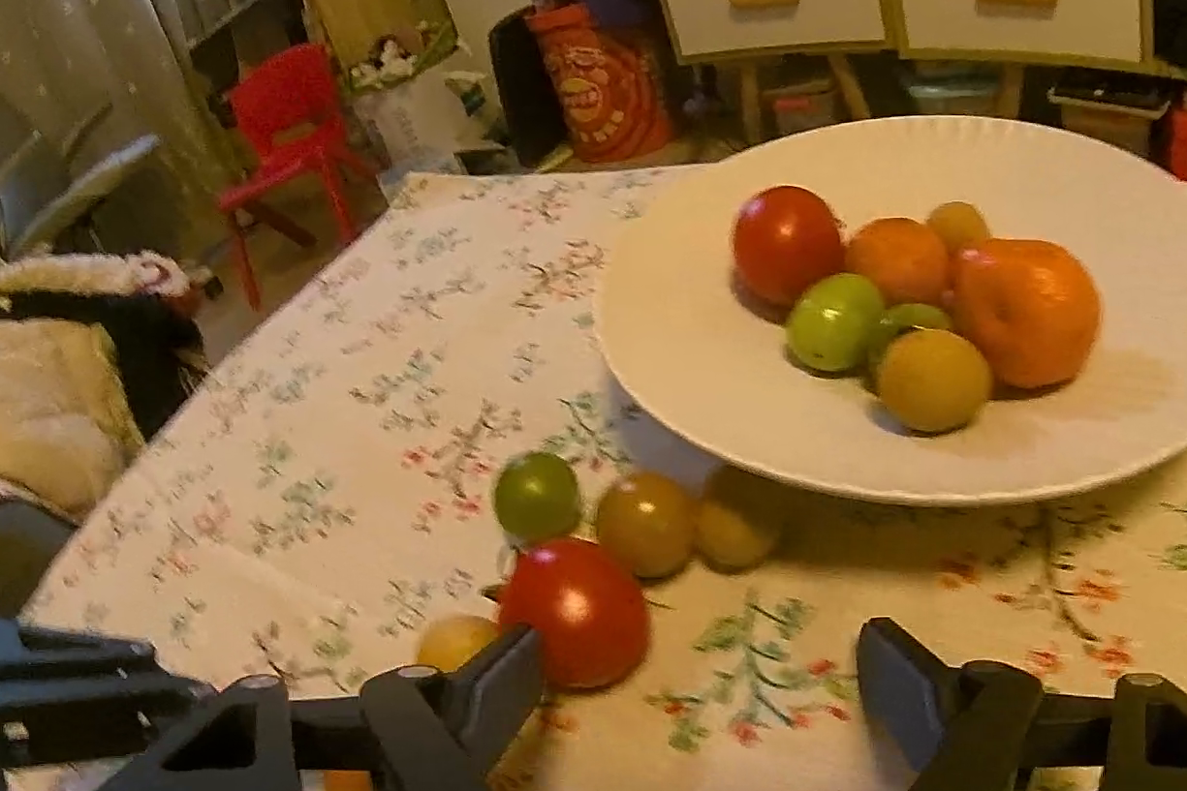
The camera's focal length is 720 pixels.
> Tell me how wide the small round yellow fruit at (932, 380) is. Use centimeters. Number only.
2.7
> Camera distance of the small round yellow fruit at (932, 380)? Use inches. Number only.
6.6
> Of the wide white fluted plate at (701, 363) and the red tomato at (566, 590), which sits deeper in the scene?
wide white fluted plate
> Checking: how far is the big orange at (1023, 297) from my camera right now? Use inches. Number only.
6.6
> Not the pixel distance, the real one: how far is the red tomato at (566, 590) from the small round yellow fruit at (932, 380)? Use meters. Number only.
0.100
